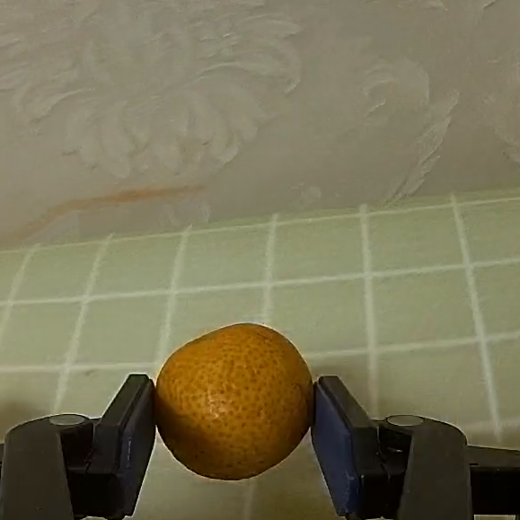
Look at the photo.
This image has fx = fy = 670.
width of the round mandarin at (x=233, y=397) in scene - 1.3 inches
